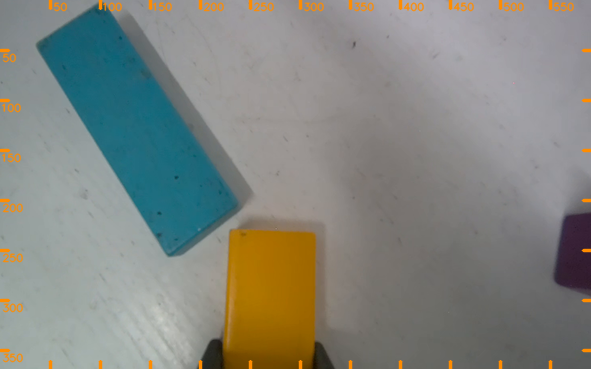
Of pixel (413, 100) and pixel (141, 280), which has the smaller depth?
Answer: Between pixel (141, 280) and pixel (413, 100), the nearer to the camera turns out to be pixel (141, 280).
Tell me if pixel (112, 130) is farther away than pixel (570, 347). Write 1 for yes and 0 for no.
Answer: 0
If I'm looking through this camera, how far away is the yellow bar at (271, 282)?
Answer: Measured from the camera, the yellow bar at (271, 282) is 84 millimeters away.
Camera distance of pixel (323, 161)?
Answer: The camera is separated from pixel (323, 161) by 108 millimeters.
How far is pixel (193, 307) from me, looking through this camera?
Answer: Along the camera's viewing axis, pixel (193, 307) is 92 millimeters out.
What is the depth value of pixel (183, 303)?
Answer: The range from the camera to pixel (183, 303) is 91 millimeters.
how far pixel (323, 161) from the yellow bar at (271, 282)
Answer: The distance of pixel (323, 161) from the yellow bar at (271, 282) is about 48 millimeters.
